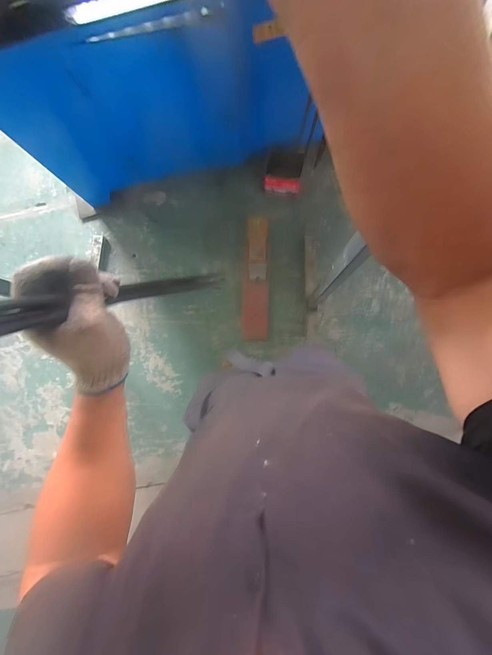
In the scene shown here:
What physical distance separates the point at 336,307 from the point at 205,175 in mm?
987

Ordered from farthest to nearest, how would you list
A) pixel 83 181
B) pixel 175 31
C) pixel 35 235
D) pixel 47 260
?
1. pixel 35 235
2. pixel 83 181
3. pixel 175 31
4. pixel 47 260

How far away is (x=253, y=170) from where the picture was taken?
145.9 cm

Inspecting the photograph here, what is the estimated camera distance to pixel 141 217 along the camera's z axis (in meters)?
1.59

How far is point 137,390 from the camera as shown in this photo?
152.4 cm

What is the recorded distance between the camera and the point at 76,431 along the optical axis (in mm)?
322

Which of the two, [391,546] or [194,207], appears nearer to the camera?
[391,546]

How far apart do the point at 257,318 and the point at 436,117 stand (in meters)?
1.36

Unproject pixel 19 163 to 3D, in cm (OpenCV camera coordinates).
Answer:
(-124.2, -90.4, 158.0)

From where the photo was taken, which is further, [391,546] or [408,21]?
[391,546]

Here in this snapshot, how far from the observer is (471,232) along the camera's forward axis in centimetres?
17.1

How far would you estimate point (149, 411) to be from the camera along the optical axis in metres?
1.54

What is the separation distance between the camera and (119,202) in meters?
1.56

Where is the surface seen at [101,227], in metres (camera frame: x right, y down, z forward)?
(-0.791, -0.546, 1.569)

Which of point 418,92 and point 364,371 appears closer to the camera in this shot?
point 418,92

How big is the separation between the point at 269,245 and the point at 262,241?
0.04m

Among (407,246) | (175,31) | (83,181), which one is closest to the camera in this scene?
(407,246)

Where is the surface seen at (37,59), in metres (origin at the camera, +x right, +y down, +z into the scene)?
(-0.773, -0.997, 1.069)

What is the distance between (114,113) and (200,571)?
171.3cm

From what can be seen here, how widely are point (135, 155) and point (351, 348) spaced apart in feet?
4.86

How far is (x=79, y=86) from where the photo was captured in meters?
1.20

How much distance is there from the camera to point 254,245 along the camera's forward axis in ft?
4.68

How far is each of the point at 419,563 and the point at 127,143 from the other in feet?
5.82
